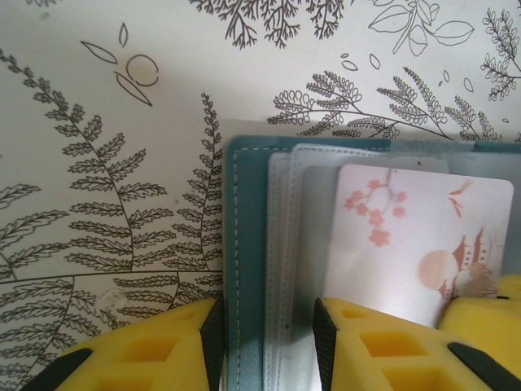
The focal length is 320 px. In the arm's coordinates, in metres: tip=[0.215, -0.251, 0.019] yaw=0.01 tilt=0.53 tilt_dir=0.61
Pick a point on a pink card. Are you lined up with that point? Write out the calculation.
Pink card: pixel (418, 236)
Spot straight below the gripper: (269, 312)
Offset right in the image ≈ 0.048 m
Offset up in the image ≈ 0.020 m
Image right, in the arm's axes = (cos(yaw), sin(yaw)) = (cos(0.01), sin(0.01)) = (1.000, 0.010)
Image up, in the arm's axes = (-sin(yaw), cos(yaw)) = (-0.010, 1.000)
Move = offset right × image right + offset up × image up = 0.048 × (1.000, 0.010) + 0.020 × (-0.010, 1.000) = (0.048, 0.020) m
New position = tip + move = (0.215, -0.251) + (0.048, 0.020) = (0.263, -0.231) m
Length of the move = √(0.048² + 0.020²) = 0.052 m
Lined up (within 0.02 m)? 0.052 ≥ 0.02, so no
